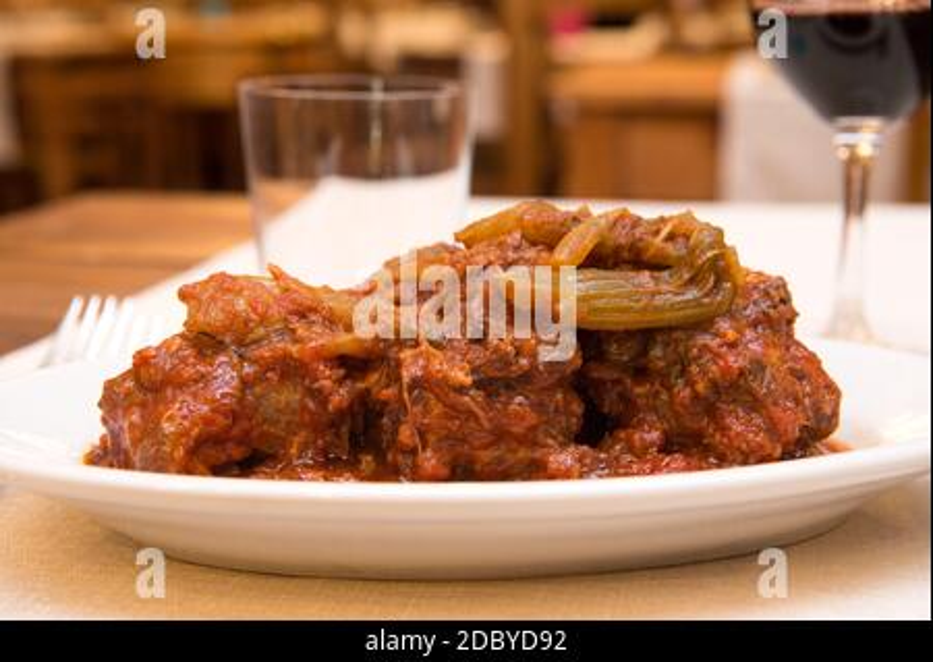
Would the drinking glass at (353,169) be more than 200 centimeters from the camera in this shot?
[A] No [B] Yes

A

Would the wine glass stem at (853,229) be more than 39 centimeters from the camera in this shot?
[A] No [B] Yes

B

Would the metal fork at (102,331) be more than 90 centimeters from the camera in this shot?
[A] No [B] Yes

A

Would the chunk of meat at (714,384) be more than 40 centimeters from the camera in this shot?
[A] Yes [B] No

A

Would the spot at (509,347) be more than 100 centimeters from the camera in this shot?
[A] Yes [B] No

B

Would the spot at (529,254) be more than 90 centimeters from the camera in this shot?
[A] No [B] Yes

A

